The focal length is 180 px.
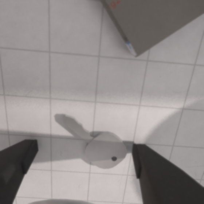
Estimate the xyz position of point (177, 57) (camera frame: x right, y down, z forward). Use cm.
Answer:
(4.3, -2.5, 10.4)

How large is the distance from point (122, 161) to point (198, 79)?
73 mm

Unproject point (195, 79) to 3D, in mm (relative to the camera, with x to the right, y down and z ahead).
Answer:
(55, -13, 109)

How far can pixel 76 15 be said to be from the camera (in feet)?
0.315

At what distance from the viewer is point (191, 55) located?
0.342 feet

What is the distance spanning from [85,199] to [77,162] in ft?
0.114

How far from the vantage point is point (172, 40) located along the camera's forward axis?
0.101 meters

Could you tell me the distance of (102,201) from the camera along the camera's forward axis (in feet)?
0.472

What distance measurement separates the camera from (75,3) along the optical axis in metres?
0.094

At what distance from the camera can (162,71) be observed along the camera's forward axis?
0.107 meters

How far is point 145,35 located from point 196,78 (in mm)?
44

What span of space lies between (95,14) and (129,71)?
3.6cm

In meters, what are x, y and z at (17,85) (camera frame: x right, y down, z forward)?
(-0.050, -0.010, 0.109)

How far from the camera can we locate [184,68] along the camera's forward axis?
0.351ft

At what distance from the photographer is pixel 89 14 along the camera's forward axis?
0.315 feet

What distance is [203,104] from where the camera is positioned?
115mm
